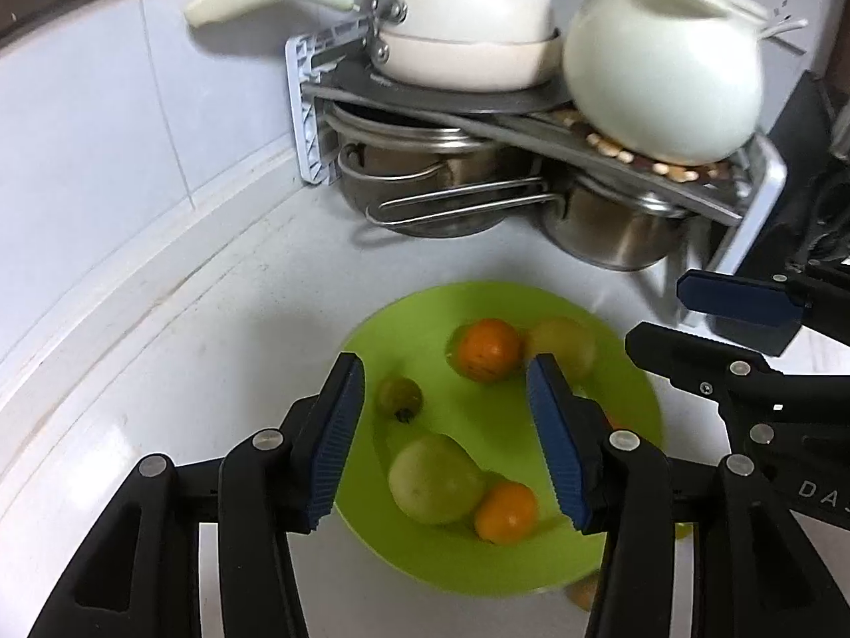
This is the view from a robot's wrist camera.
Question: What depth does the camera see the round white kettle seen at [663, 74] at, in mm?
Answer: 198 millimetres

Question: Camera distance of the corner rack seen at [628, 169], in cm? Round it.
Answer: 25 centimetres

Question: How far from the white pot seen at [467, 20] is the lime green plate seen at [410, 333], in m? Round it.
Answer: 0.23 metres

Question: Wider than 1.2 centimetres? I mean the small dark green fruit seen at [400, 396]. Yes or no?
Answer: yes

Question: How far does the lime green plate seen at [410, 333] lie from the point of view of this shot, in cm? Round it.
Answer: 29 centimetres

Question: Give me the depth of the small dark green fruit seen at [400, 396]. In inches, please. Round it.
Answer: 9 inches

